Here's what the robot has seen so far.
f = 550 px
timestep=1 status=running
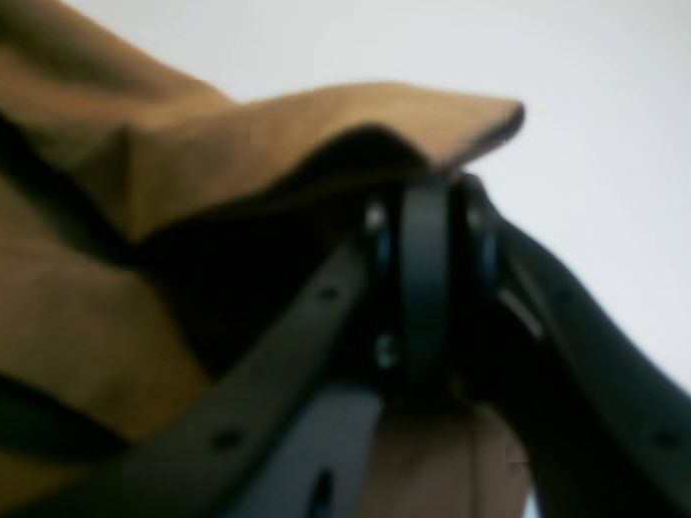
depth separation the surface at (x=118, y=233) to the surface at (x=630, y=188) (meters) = 0.155
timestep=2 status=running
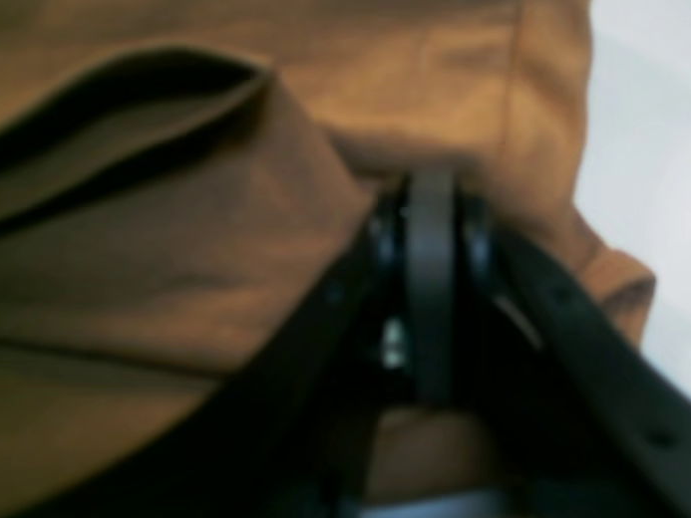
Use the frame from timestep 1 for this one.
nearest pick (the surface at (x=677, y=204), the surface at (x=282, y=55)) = surface at (x=282, y=55)
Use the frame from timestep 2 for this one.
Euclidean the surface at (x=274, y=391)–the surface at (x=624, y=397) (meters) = 0.040
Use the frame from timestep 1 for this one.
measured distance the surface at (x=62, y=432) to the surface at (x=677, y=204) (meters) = 0.366
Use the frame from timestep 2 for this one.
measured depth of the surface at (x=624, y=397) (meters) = 0.058
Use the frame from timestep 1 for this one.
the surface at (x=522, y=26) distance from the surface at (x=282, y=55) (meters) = 0.200
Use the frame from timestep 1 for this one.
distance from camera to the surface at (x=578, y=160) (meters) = 0.338
